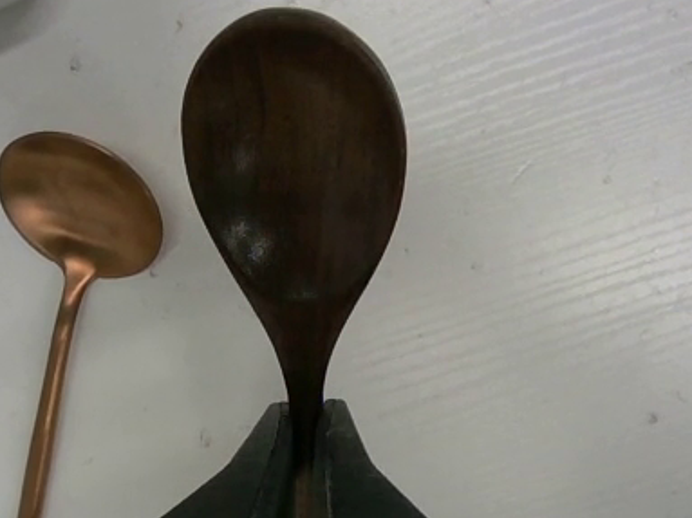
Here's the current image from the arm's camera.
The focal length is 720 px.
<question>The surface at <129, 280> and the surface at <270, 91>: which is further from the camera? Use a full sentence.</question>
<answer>Of the surface at <129, 280> and the surface at <270, 91>, the one farther from the camera is the surface at <129, 280>.</answer>
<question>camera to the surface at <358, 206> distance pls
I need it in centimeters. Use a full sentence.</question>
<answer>The surface at <358, 206> sits 12.0 centimeters from the camera.</answer>
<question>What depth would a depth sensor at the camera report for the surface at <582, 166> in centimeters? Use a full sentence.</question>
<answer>The surface at <582, 166> sits 21.2 centimeters from the camera.</answer>
